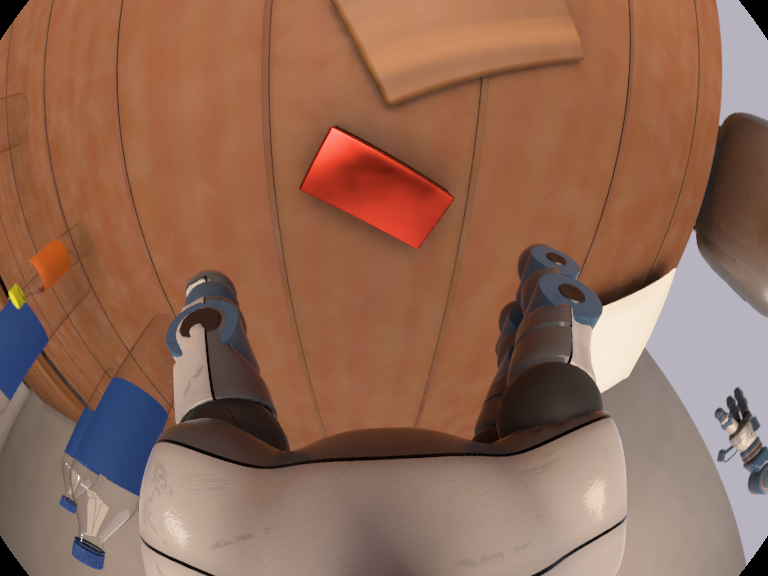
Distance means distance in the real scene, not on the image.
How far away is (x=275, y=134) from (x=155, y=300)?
0.243 meters

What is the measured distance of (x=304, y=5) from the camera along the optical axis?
113 millimetres

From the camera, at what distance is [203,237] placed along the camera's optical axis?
21.2 centimetres

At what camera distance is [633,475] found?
0.606 meters

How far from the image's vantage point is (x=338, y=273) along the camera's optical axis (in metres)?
0.244

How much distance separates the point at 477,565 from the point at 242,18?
0.881 ft

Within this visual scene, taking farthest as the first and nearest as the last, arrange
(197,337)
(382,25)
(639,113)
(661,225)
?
1. (661,225)
2. (639,113)
3. (382,25)
4. (197,337)

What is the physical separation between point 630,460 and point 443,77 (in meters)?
1.438

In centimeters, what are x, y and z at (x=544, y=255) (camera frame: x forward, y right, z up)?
(9.2, 6.1, 1.2)

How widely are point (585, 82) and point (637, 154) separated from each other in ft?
0.340

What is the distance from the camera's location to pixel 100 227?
0.186 metres

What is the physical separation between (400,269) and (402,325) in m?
0.068

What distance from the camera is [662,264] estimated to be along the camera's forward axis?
0.847 ft

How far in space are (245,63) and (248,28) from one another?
30 mm

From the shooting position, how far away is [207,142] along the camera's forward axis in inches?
6.50

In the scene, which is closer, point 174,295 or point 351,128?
point 351,128

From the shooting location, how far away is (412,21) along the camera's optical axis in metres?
0.120

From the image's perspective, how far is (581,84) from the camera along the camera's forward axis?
0.145 metres

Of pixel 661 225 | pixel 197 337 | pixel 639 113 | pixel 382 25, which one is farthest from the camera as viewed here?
pixel 661 225

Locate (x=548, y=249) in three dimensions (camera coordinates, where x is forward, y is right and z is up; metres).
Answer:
(0.097, 0.066, 0.015)

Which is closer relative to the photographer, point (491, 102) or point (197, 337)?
point (197, 337)

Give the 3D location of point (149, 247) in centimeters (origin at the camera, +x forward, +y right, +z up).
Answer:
(21.0, -24.2, 4.2)

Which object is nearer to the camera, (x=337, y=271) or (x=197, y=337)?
(x=197, y=337)
